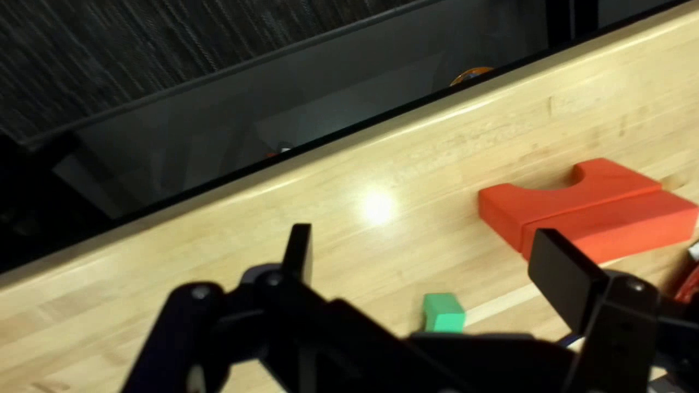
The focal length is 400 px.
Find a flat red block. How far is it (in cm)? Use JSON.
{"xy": [617, 226], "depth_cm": 33.9}
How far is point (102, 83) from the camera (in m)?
1.182
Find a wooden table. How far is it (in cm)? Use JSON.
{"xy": [350, 218], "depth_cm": 40.8}
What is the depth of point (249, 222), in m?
0.382
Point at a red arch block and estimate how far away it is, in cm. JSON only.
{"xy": [578, 191], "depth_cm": 39.2}
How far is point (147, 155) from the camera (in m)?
1.296
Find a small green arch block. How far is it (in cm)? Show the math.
Location: (445, 317)
Opposite edges: (421, 311), (466, 313)
Span in the image = sqrt((466 - 421)^2 + (313 - 311)^2) = 45 px
Actual span: about 5.2 cm
Depth = focal length * actual span / span in the image = 400 * 5.2 / 45 = 46.2 cm
